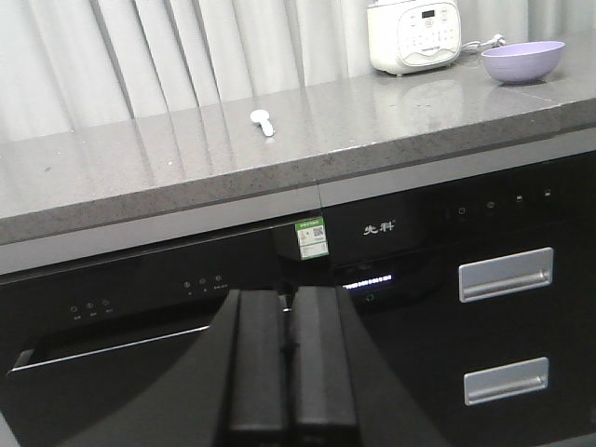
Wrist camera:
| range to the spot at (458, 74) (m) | 1.02 |
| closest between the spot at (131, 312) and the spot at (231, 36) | spot at (131, 312) |
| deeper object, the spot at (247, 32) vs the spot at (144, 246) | spot at (247, 32) |
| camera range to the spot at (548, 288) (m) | 0.82 |
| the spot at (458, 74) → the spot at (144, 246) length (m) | 0.76 |
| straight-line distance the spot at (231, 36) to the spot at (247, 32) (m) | 0.05 |
